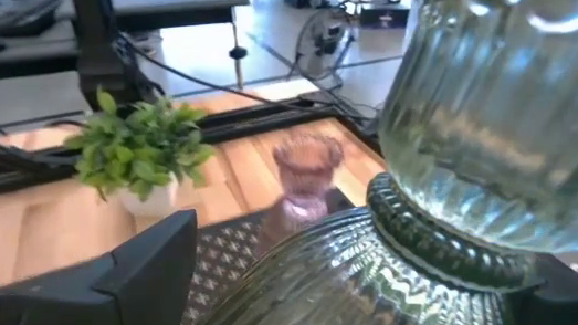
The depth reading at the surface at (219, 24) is 90.3 cm.
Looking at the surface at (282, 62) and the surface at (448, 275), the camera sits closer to the surface at (448, 275).
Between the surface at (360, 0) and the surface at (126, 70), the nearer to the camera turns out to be the surface at (126, 70).
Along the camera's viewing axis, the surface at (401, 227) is 7.0 cm out.
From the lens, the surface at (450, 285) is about 6.5 cm away.
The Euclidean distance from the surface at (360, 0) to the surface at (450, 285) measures 444.3 cm.
